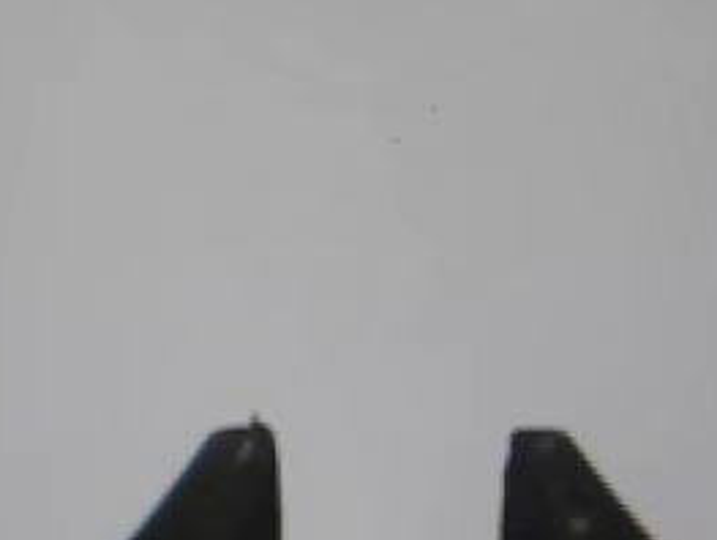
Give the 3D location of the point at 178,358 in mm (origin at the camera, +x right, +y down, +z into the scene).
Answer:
(-51, 25, 384)

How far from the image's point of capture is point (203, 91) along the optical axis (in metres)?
0.440

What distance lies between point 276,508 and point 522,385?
0.268 metres

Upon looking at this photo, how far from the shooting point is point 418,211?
409 millimetres

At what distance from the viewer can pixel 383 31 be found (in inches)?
17.81

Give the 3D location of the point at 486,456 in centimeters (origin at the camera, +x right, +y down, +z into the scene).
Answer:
(3.4, 5.0, 36.3)

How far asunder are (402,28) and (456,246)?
93 mm

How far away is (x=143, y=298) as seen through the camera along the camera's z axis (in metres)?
0.396

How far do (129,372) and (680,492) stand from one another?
153 mm

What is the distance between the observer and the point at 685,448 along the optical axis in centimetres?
36.1

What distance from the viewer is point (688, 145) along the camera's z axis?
418 millimetres

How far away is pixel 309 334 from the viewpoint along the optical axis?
0.386m

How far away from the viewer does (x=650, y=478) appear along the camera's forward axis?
358 millimetres

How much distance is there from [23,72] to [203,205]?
8.7 cm

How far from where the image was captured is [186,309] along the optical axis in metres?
0.393

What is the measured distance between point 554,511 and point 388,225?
307 millimetres

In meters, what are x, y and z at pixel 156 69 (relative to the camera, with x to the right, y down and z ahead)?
(-0.068, -0.067, 0.447)
